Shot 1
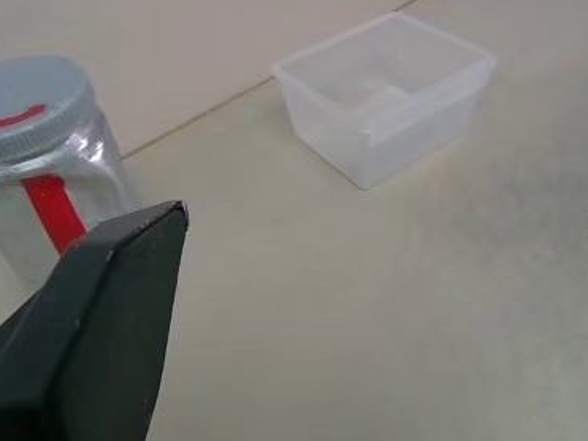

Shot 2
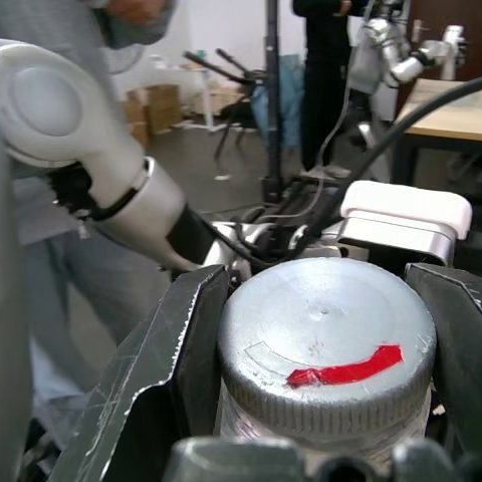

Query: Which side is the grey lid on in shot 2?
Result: right
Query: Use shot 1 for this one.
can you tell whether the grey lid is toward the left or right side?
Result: left
